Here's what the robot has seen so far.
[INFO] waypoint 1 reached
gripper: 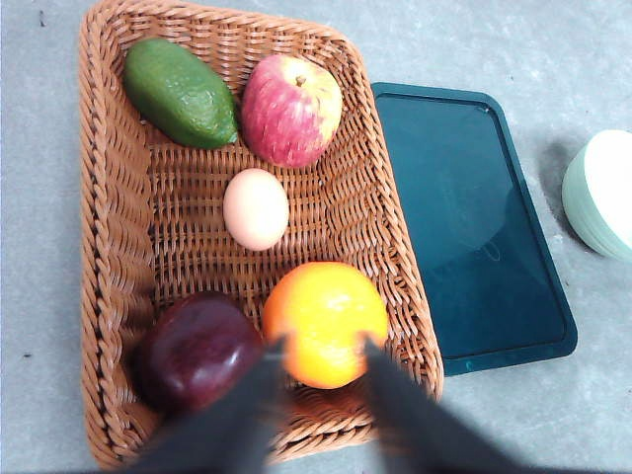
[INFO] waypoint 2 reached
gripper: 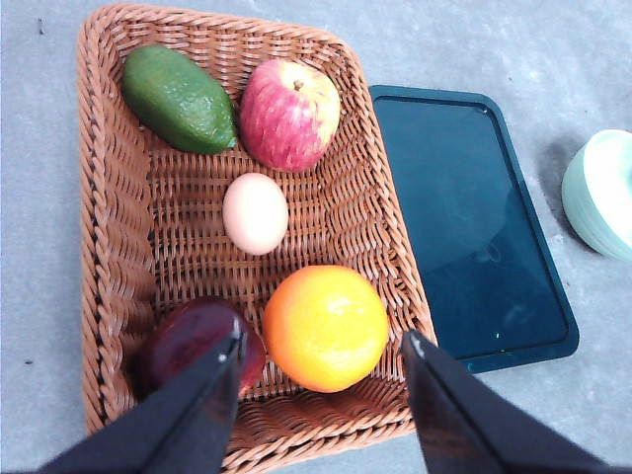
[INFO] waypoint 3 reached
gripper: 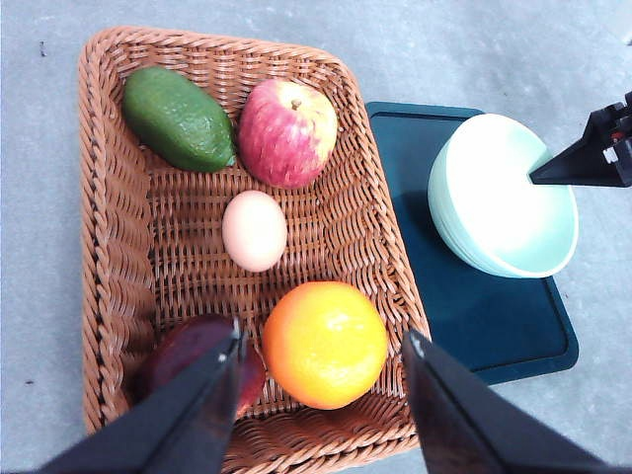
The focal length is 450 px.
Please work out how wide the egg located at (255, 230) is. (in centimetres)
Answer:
4.3
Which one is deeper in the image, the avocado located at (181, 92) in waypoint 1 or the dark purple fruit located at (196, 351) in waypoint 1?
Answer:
avocado
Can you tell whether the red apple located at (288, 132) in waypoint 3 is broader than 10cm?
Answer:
No.
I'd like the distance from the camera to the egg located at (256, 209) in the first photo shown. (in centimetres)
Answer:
29.1
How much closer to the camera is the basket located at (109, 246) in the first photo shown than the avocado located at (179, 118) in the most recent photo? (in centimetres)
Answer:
5.7
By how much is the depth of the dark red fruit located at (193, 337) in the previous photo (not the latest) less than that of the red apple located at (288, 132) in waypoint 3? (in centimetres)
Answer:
6.9
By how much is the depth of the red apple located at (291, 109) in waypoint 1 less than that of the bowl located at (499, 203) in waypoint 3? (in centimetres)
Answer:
11.9
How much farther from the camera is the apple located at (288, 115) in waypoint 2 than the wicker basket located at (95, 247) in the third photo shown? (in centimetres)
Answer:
5.0
